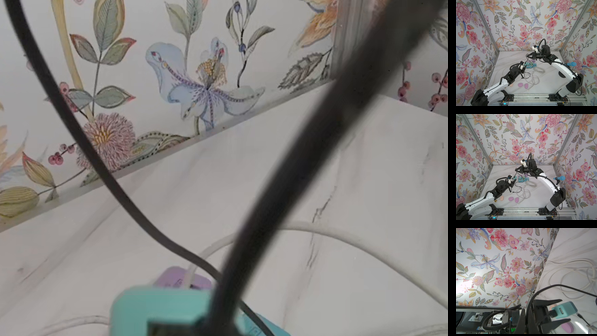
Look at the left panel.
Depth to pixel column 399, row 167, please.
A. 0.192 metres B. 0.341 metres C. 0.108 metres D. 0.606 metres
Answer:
D
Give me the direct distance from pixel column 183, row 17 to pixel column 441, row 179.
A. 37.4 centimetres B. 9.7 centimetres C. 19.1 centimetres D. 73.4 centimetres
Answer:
A
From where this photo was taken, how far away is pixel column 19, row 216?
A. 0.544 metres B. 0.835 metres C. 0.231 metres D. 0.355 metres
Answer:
A
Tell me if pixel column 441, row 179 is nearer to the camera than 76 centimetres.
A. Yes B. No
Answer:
A
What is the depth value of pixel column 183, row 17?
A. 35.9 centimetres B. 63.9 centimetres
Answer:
B
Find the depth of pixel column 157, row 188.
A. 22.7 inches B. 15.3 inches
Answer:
A
